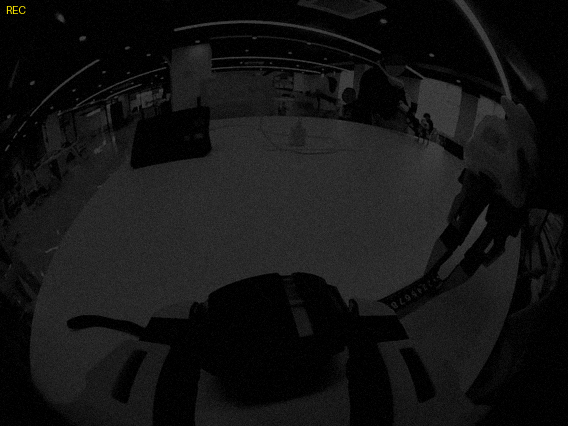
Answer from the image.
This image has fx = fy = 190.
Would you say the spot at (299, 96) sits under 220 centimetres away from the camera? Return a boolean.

False

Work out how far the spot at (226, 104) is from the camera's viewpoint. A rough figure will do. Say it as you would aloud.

Ninety-eight centimetres.

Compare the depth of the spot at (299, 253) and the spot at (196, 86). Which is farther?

The spot at (196, 86).

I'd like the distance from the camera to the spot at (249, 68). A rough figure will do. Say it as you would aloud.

Four hundred ninety-three centimetres.

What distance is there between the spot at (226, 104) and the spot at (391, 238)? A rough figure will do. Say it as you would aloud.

One hundred fourteen centimetres.

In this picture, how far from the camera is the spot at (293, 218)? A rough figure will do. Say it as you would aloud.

Twenty-six centimetres.

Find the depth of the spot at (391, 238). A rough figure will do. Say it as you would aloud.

Twenty-three centimetres.

